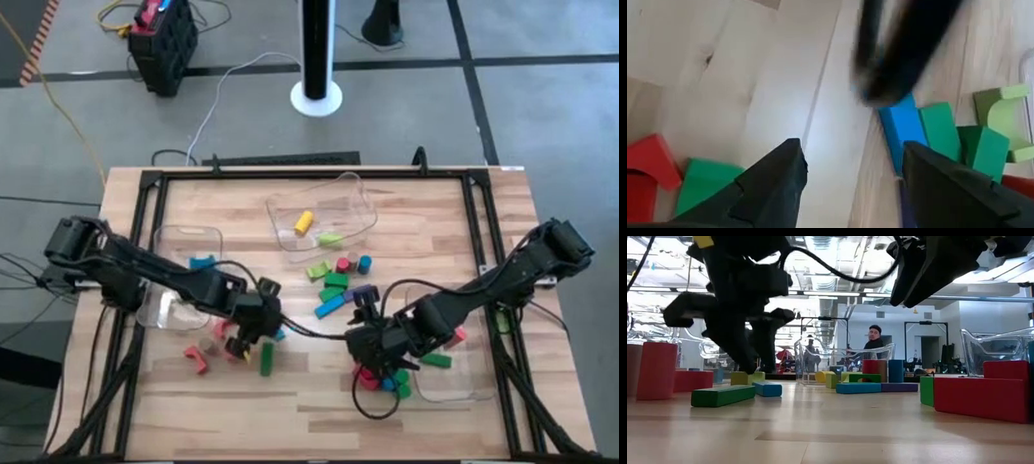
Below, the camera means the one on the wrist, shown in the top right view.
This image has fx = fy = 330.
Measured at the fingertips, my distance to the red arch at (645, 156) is 11.5 cm.
